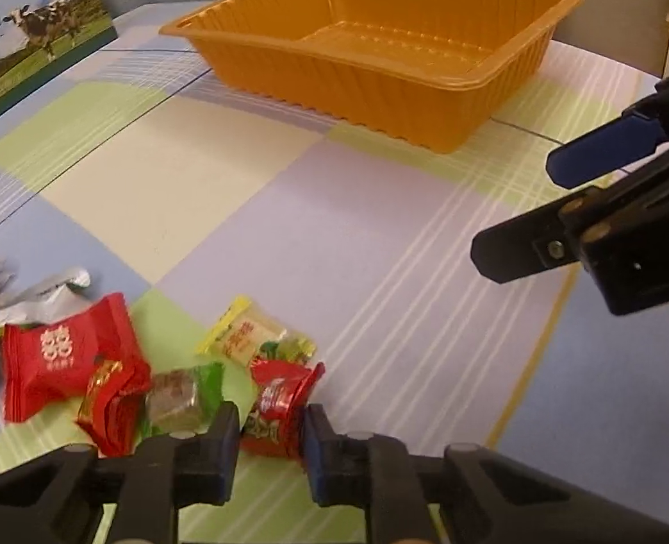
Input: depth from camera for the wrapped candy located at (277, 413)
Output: 14.8 centimetres.
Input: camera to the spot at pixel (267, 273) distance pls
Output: 22.7 centimetres.
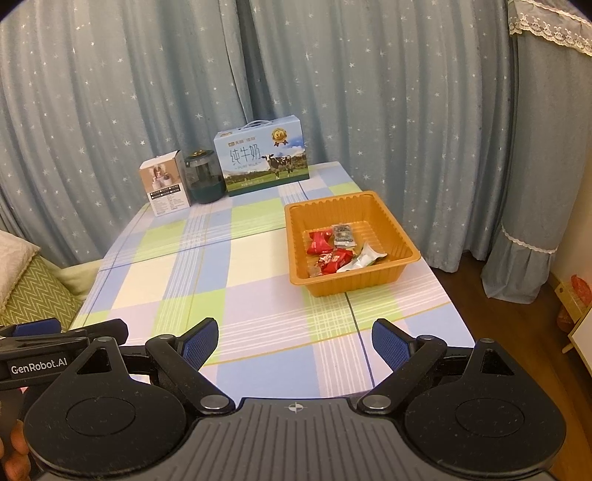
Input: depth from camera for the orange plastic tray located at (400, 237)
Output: 47.3 centimetres.
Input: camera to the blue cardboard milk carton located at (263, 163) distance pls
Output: 84.2 centimetres.
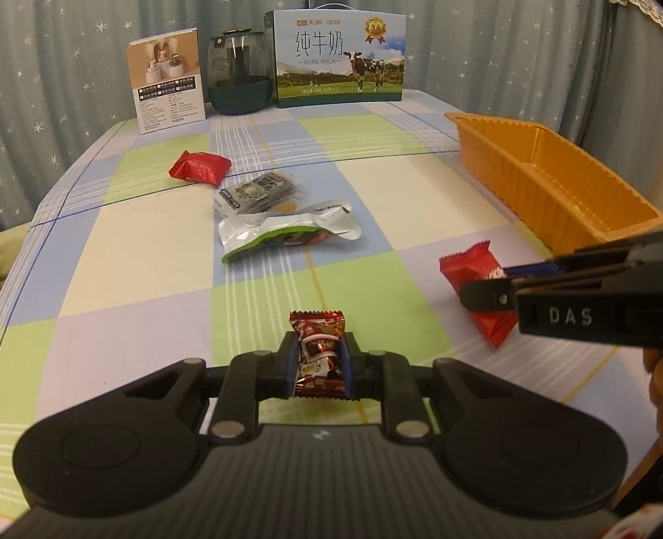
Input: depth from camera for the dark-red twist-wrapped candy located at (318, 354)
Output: 14.6 centimetres.
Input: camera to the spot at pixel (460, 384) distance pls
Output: 7.8 centimetres.
